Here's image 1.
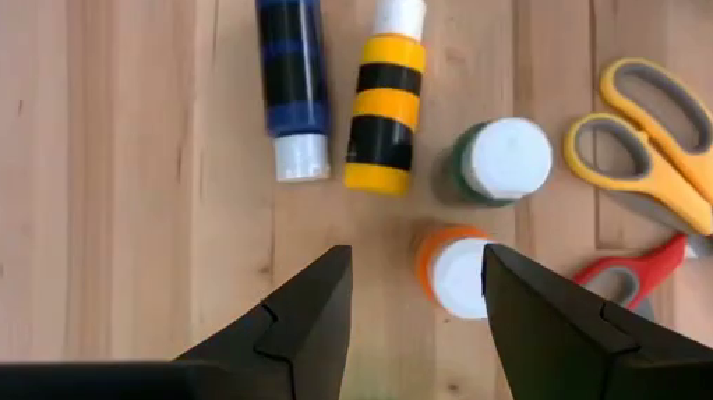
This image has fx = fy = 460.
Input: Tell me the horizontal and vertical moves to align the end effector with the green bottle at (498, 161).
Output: 2.8 centimetres to the right / 1.3 centimetres up.
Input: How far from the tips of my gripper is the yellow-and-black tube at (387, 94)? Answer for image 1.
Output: 12.9 centimetres.
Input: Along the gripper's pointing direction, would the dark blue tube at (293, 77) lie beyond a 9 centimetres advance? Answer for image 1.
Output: Yes.
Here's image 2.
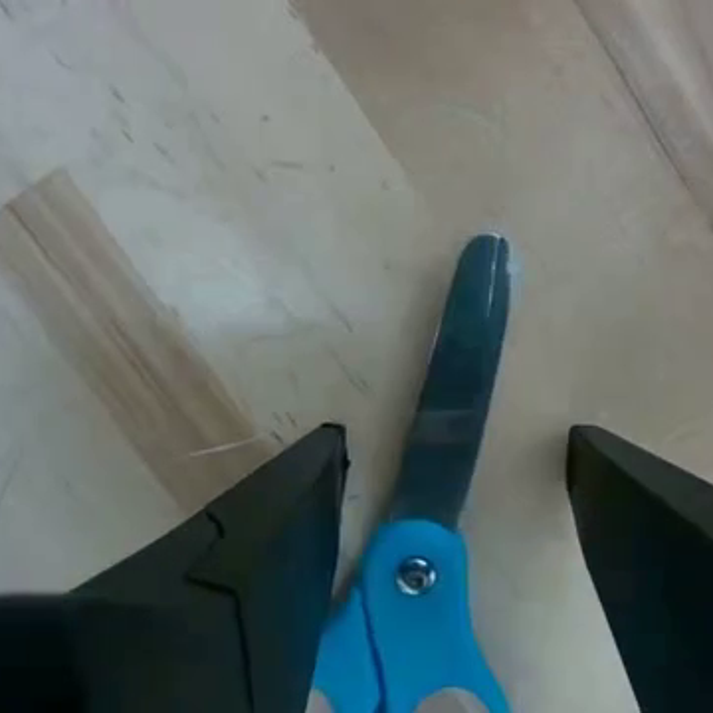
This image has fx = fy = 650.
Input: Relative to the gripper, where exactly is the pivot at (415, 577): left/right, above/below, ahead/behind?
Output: 0.9 centimetres to the left / 1.6 centimetres down / 0.9 centimetres back.
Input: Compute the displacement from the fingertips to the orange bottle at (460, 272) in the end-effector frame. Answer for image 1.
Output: 1.5 centimetres to the right / 2.1 centimetres down / 3.5 centimetres forward.
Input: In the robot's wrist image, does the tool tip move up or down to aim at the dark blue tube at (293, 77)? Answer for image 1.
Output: Up.
